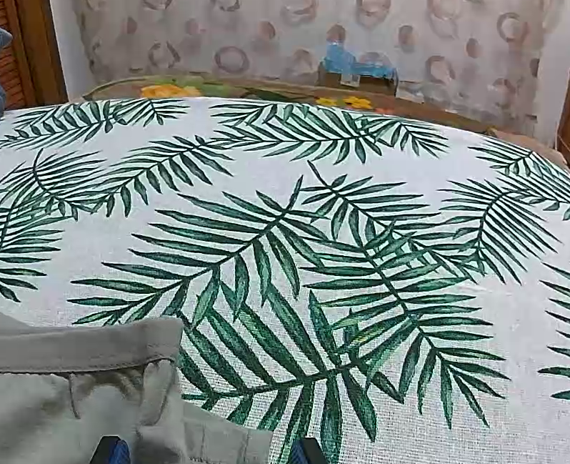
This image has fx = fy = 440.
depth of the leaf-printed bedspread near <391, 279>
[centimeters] Measured from the camera, the leaf-printed bedspread near <391, 279> is 19.6 centimeters away.
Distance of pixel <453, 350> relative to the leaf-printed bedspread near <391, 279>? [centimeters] Going straight from the leaf-printed bedspread near <391, 279> to pixel <453, 350> covers 4.4 centimeters.
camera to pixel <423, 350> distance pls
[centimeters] The depth of pixel <423, 350> is 16.2 centimeters.
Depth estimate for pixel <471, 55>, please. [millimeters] From where the picture was taken, pixel <471, 55> is about 1714 millimeters away.
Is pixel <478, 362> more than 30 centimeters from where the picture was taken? No.
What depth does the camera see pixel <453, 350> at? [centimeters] Relative to the camera, pixel <453, 350> sits at a depth of 16.4 centimeters.
